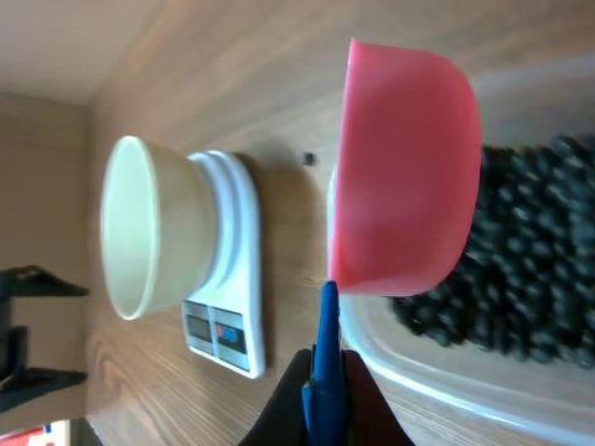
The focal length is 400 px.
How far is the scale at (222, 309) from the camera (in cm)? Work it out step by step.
True span: about 21.4 cm
Opposite edges: (217, 151), (224, 365)
Apparent span = sqrt((224 - 217)^2 + (365 - 151)^2) = 214 px
Distance from the camera = focal length * true span / apparent span = 400 * 21.4 / 214 = 40.0 cm
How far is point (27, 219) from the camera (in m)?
0.929
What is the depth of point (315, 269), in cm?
32.3
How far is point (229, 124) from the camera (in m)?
0.433
